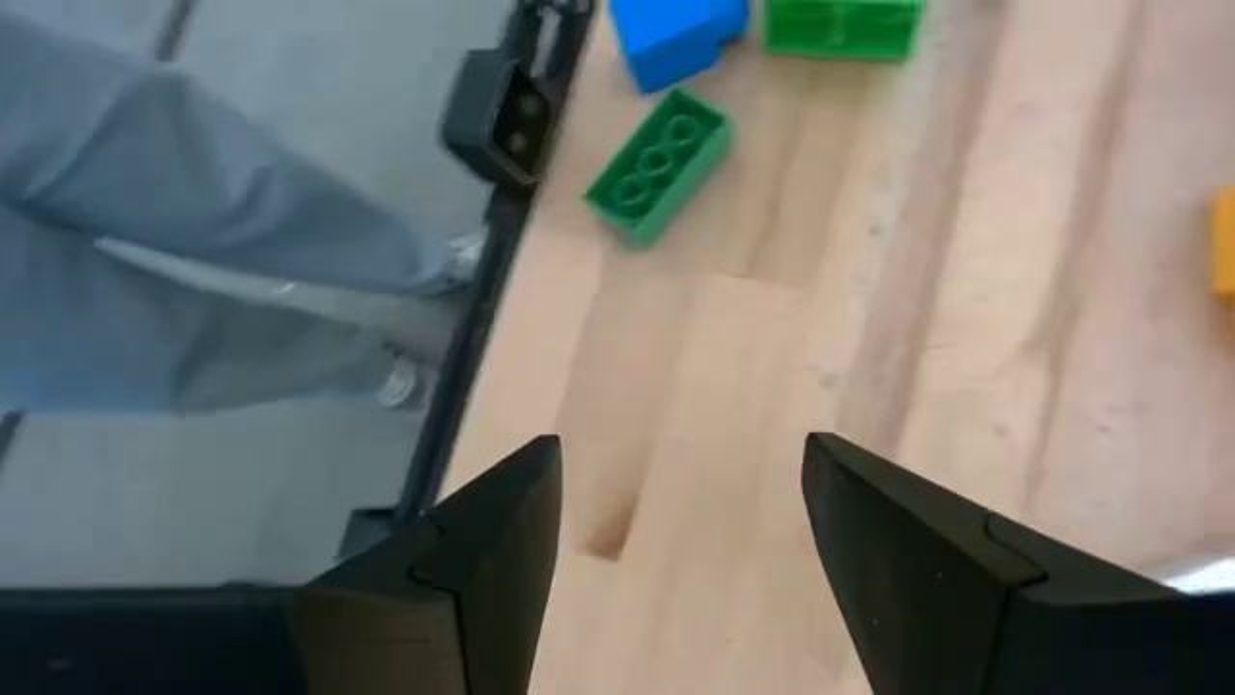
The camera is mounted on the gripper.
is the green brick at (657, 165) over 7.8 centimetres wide nope
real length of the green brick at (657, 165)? 6.5 centimetres
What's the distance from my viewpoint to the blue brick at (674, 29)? 26.4 centimetres
